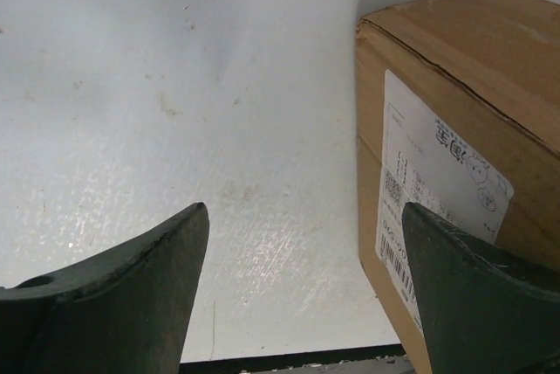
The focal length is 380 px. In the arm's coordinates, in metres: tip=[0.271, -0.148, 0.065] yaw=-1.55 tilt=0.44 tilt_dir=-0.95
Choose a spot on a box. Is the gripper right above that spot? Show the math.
Box: pixel (517, 92)
Spot straight below the gripper: (263, 135)
Gap right in the picture ≈ 0.057 m
Gap up in the picture ≈ 0.054 m
Picture right, in the arm's axes = (cos(yaw), sin(yaw)) = (cos(-1.55), sin(-1.55)) = (0.021, -1.000)
Picture up, in the arm's axes = (-sin(yaw), cos(yaw)) = (1.000, 0.021)
Move = gap right × picture right + gap up × picture up = 0.057 × (0.021, -1.000) + 0.054 × (1.000, 0.021) = (0.055, -0.056) m
Target = tip + move = (0.271, -0.148) + (0.055, -0.056) = (0.326, -0.204) m
Length of the move = √(0.055² + (-0.056)²) = 0.078 m
Lined up (within 0.02 m)? 0.078 ≥ 0.02, so no
